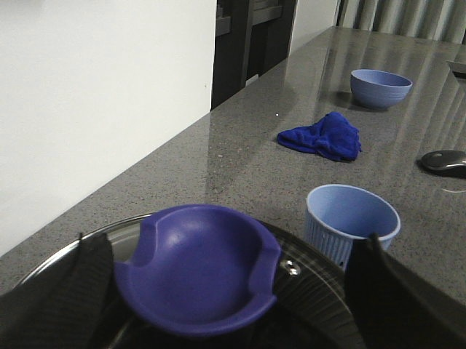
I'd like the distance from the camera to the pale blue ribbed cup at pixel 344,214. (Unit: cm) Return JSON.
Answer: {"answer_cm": 36.4}
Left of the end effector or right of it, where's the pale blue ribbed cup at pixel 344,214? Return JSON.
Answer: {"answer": "right"}
